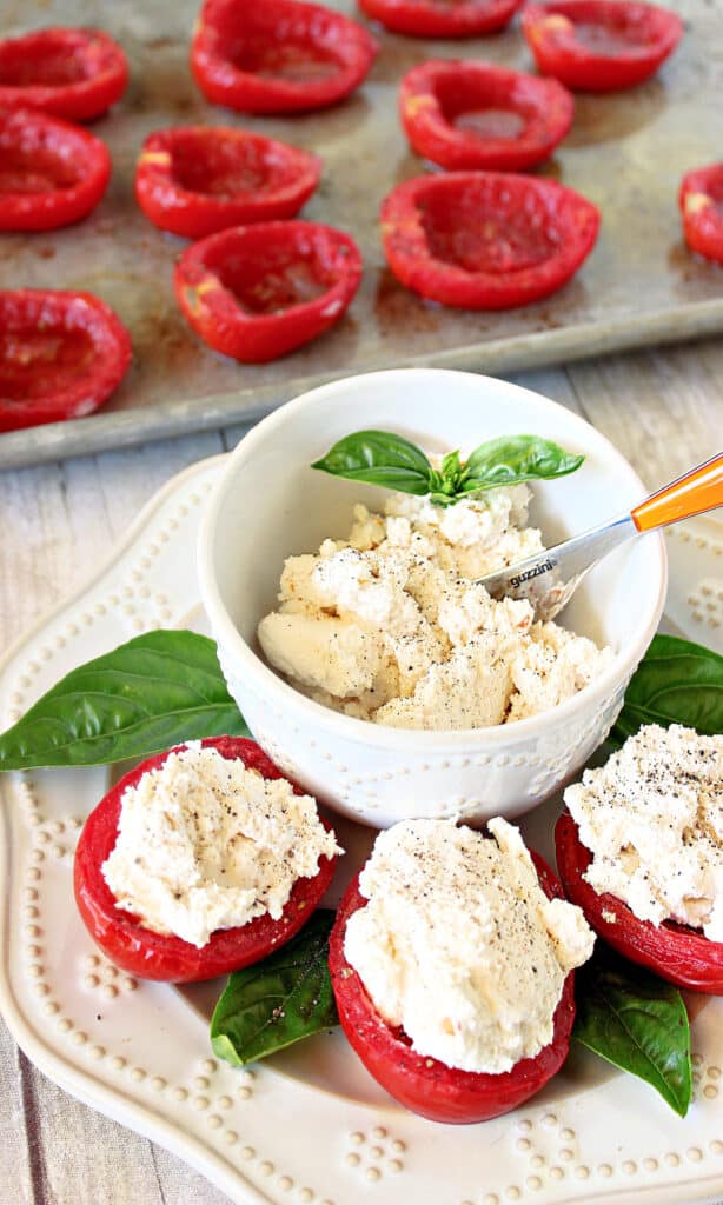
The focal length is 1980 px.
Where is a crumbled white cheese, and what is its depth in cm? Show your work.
Location: (424, 618)
Opposite edges: (267, 616), (608, 650)
Apparent size = sqrt((608 - 267)^2 + (650 - 616)^2) = 343 px
Physical size ≈ 8.2 cm
Distance = focal length * physical size / apparent size = 1980 * 8.2 / 343 = 47.3 cm
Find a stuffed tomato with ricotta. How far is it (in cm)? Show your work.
Location: (452, 987)
Opposite edges: (443, 820), (471, 1119)
Apparent size = sqrt((471 - 443)^2 + (1119 - 820)^2) = 300 px
Physical size ≈ 6.5 cm
Distance = focal length * physical size / apparent size = 1980 * 6.5 / 300 = 42.9 cm
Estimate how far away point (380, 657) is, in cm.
47.1
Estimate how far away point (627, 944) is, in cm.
44.8
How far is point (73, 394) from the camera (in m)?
0.638
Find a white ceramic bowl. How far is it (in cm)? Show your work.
Location: (324, 503)
Opposite edges: (303, 394), (537, 803)
Apparent size = sqrt((537 - 303)^2 + (803 - 394)^2) = 471 px
Physical size ≈ 11.3 cm
Distance = focal length * physical size / apparent size = 1980 * 11.3 / 471 = 47.5 cm
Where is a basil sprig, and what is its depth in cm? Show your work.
Location: (453, 471)
Opposite edges: (313, 464), (578, 464)
Apparent size = 578 - 313 = 265 px
Physical size ≈ 6.5 cm
Distance = focal length * physical size / apparent size = 1980 * 6.5 / 265 = 48.6 cm
